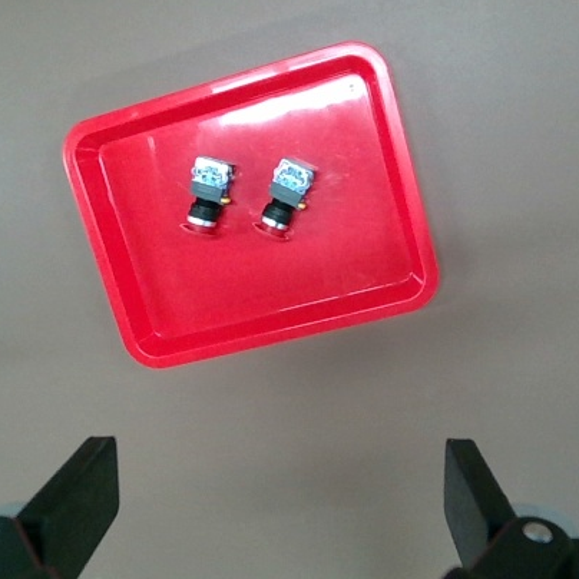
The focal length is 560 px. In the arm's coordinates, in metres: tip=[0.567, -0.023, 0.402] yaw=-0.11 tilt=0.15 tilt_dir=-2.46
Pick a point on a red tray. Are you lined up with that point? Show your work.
Red tray: pixel (191, 295)
Where the gripper would land: (350, 223)
Gap right in the picture ≈ -0.172 m
Gap up in the picture ≈ -0.077 m
Picture right, in the arm's axes = (cos(yaw), sin(yaw)) = (cos(-0.11), sin(-0.11)) = (0.994, -0.110)
Picture up, in the arm's axes = (-sin(yaw), cos(yaw)) = (0.110, 0.994)
Move = gap right · picture right + gap up · picture up = -0.172 · (0.994, -0.110) + (-0.077) · (0.110, 0.994) = (-0.179, -0.058) m
New position = tip + move = (0.567, -0.023) + (-0.179, -0.058) = (0.388, -0.081) m
Distance to move = √((-0.179)² + (-0.058)²) = 0.188 m
Lined up (within 0.02 m)? 0.188 ≥ 0.02, so no
